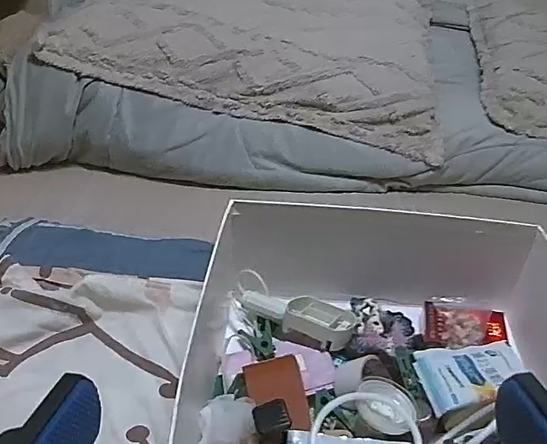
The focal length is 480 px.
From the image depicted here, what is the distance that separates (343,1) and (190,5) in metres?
0.31

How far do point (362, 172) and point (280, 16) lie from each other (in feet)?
1.11

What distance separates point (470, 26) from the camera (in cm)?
94.2

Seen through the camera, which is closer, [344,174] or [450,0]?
[344,174]

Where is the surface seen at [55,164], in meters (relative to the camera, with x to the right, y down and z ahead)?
(-0.360, -0.097, 0.730)

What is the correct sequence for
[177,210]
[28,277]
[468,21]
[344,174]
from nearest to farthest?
[28,277]
[177,210]
[344,174]
[468,21]

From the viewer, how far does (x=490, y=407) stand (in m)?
0.32

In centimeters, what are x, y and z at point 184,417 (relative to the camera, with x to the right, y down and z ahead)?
(-5.5, 11.8, 27.0)

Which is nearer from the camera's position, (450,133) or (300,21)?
(450,133)

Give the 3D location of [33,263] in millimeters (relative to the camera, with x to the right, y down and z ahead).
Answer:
(-272, 44, 490)

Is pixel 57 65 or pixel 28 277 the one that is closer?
pixel 28 277

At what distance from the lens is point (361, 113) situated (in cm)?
74.1

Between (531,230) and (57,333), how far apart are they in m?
0.48

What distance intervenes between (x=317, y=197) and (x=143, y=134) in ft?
0.93

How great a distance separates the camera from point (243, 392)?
1.210 feet

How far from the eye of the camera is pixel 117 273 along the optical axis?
0.49m

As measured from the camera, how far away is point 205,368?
0.34m

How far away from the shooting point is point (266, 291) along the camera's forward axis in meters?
0.46

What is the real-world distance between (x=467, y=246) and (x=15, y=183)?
64.0 cm

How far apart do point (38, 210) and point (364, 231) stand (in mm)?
451

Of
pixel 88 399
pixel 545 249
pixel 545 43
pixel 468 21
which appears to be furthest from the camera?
pixel 468 21

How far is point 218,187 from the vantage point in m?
0.73

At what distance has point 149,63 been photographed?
706 mm
